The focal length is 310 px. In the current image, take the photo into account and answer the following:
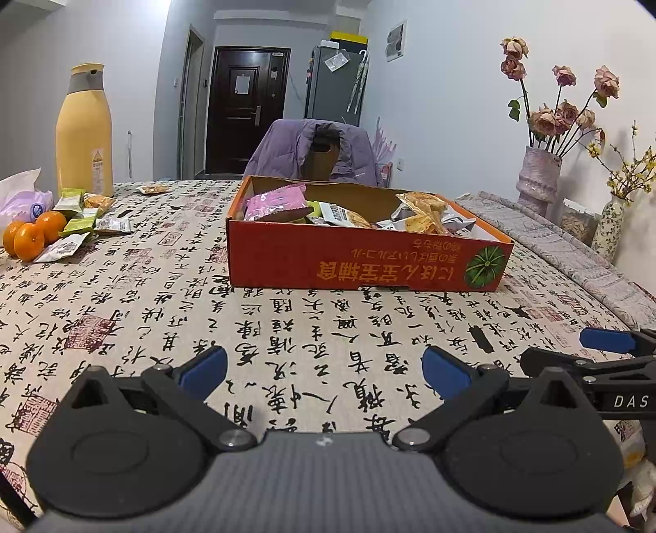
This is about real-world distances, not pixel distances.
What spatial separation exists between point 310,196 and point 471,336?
33.1 centimetres

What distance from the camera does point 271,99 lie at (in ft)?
13.539

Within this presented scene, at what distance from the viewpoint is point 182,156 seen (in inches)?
129.50

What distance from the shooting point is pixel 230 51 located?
141.21 inches

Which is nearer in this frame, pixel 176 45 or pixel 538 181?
pixel 538 181

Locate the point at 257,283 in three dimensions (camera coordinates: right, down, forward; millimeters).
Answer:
(-67, 10, 298)

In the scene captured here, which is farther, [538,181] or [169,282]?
[538,181]

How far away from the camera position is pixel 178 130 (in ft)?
9.669

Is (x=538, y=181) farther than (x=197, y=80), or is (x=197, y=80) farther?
(x=197, y=80)

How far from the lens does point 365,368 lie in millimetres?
219

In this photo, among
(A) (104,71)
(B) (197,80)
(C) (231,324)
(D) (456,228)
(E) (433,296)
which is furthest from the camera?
(B) (197,80)

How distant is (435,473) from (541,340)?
306mm

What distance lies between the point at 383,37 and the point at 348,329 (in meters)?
2.925

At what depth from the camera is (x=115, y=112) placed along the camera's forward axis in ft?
6.530

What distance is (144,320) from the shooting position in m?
0.228

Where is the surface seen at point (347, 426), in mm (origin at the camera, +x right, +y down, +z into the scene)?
(13, 93, 171)

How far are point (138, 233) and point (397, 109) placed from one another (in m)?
2.161

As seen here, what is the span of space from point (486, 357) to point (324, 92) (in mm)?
3161

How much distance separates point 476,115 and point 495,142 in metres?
0.206

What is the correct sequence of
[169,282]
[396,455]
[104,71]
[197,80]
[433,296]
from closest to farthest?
[396,455] < [169,282] < [433,296] < [104,71] < [197,80]

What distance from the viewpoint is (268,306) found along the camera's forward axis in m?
0.275

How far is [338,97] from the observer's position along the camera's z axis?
2787mm

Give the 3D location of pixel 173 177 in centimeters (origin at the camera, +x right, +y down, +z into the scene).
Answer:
(-171.7, -108.2, 304.5)
